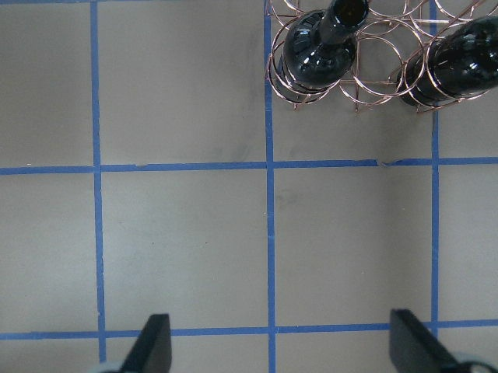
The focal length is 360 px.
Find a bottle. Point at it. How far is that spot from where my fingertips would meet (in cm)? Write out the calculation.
Where the fingertips would meet: at (277, 319), depth ≈ 16.0 cm
Bottle: at (319, 54), depth ≈ 32.7 cm
Forward = object depth − fingertip depth = 32.7 − 16.0 = 16.7 cm
Right of the fingertips ≈ 4.9 cm
Down from the fingertips ≈ -17.9 cm
Straight-line distance = √(forward² + right² + down²) = √(16.7² + 4.9² + (-17.9)²) = 25.0 cm
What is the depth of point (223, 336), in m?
0.520
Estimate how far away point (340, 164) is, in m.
0.514
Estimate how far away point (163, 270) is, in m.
0.515
